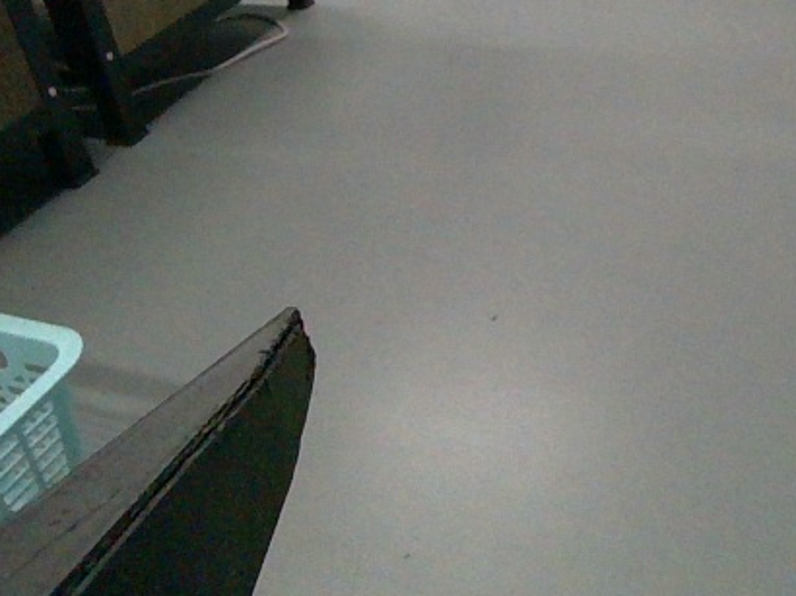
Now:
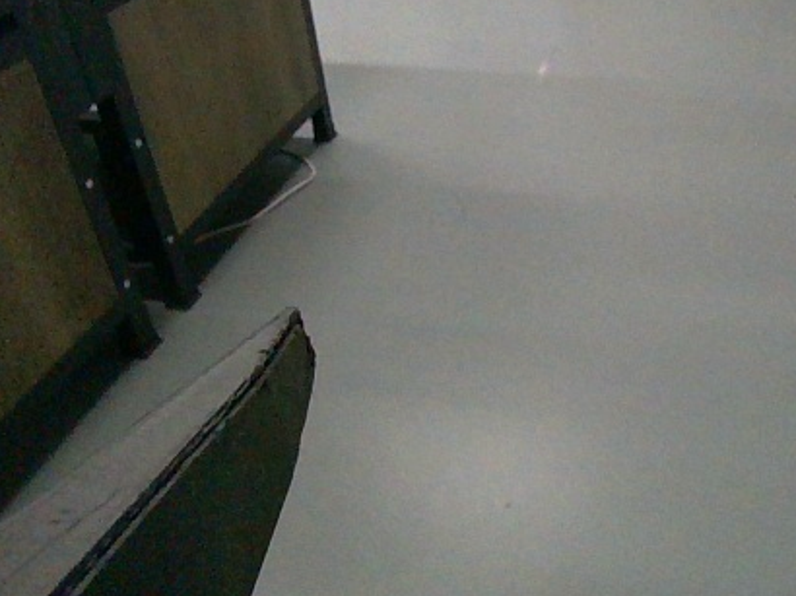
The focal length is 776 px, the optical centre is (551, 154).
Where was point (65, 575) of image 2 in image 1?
on the gripper
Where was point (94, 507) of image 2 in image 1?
on the gripper
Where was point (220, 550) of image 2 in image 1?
on the gripper
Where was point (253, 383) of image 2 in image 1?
on the gripper
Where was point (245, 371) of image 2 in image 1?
on the gripper
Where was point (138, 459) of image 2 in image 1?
on the gripper
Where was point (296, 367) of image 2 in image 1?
on the gripper
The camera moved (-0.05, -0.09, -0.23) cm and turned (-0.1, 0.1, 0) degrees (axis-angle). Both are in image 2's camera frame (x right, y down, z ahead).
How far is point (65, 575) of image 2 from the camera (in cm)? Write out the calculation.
Same point in image 1: it moves with the camera, so can't triangulate
Depth ~ 6.1 cm
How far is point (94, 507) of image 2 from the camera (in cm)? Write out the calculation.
Same point in image 1: it moves with the camera, so can't triangulate
Depth ~ 6.4 cm
